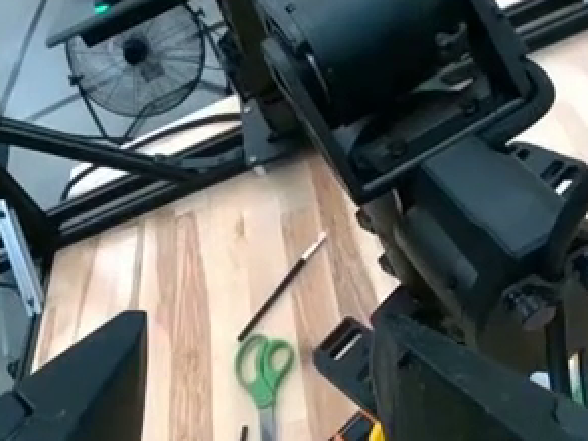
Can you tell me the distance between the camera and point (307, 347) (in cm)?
59.2

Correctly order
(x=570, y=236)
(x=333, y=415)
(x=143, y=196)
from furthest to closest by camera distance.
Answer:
(x=143, y=196)
(x=333, y=415)
(x=570, y=236)

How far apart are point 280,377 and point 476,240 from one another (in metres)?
0.38

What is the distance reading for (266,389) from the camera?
1.888ft

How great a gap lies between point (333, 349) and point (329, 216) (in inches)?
13.57

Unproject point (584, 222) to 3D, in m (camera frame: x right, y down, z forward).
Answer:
(0.098, 0.001, 0.240)

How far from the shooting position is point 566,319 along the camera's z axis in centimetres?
24.4

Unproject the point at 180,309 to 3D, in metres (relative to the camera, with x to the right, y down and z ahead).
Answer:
(-0.123, 0.095, 0.687)

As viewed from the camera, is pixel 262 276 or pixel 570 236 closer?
pixel 570 236

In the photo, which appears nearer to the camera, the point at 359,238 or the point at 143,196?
the point at 359,238

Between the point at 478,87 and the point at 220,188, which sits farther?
the point at 220,188

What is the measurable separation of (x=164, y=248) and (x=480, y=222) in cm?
58.2

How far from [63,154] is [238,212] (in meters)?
0.22

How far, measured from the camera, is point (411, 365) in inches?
3.55

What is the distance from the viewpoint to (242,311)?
65.1 centimetres

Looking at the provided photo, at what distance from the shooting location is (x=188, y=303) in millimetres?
687

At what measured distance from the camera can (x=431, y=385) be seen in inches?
3.34

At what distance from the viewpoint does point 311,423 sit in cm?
53.9

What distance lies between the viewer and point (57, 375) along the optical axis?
7.6 cm

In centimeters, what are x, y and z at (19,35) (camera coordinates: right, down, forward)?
(-171.6, -116.0, 388.4)

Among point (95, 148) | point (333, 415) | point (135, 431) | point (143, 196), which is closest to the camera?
point (135, 431)

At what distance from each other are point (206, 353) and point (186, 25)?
216.8 centimetres
